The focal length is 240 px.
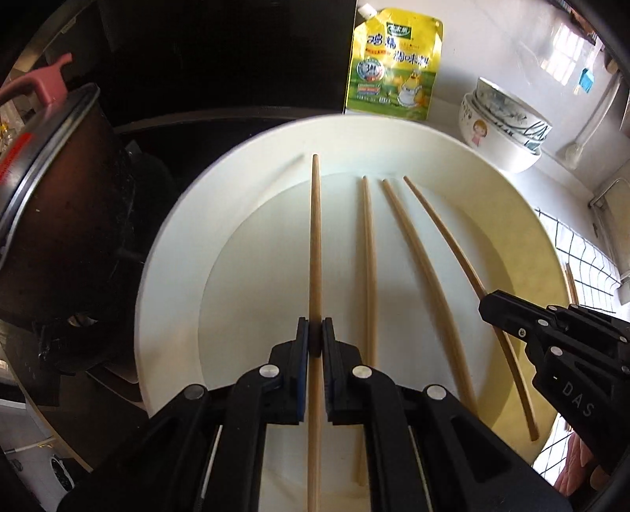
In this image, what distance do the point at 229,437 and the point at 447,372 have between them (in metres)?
0.152

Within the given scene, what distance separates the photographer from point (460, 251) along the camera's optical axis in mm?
174

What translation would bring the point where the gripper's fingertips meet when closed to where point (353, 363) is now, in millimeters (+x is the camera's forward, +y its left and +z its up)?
(-44, -15, -3)

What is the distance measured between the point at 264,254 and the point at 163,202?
0.319ft

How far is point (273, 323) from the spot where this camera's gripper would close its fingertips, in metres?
0.034

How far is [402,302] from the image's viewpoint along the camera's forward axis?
160 mm

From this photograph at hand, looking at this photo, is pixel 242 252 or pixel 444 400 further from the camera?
pixel 242 252

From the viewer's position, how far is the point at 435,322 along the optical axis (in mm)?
155

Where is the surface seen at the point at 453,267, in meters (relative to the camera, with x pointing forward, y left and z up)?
(0.173, -0.113, -0.003)

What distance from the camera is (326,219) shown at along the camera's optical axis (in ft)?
0.602

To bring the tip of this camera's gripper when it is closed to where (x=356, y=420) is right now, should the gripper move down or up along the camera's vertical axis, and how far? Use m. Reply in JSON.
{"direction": "down", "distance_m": 0.017}

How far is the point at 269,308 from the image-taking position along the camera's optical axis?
0.510ft

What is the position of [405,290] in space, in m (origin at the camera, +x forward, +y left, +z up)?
(0.164, -0.065, -0.019)

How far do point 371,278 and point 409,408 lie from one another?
10.5cm

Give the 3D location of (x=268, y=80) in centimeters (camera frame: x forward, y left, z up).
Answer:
(23.7, 5.8, 23.4)

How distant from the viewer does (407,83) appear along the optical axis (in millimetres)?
248

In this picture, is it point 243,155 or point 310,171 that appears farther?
point 310,171

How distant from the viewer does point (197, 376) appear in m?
0.130

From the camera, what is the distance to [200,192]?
0.130 metres

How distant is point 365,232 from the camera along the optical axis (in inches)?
7.07

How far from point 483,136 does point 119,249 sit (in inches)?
15.30

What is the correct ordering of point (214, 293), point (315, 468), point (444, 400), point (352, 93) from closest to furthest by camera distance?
point (444, 400) → point (315, 468) → point (214, 293) → point (352, 93)

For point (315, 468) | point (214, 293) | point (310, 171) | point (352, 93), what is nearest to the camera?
point (315, 468)

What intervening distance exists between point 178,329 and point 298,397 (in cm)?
9.3

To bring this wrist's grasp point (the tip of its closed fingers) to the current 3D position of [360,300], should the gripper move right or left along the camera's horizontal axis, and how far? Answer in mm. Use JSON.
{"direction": "right", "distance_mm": 31}

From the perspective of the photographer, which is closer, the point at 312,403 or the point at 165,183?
the point at 312,403

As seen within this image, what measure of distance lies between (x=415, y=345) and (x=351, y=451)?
8.4cm
